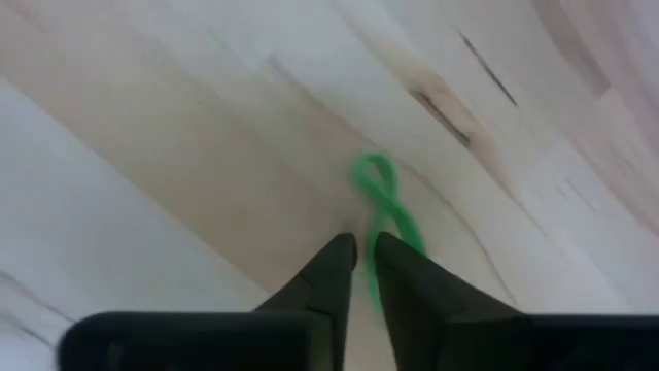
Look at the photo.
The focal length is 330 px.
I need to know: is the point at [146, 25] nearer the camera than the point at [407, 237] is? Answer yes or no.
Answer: Yes.
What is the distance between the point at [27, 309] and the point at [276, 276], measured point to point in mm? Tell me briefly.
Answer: Roughly 70 millimetres.
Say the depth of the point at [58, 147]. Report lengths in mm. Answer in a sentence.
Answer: Its depth is about 86 millimetres.
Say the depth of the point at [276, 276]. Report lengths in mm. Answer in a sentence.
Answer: It's 101 millimetres away.
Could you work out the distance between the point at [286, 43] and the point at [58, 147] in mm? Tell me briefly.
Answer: Best guess: 65 millimetres.
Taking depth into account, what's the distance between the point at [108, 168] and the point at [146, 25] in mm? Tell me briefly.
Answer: Around 38 millimetres, point to point.
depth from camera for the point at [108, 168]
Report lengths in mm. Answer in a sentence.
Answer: It's 89 millimetres away.
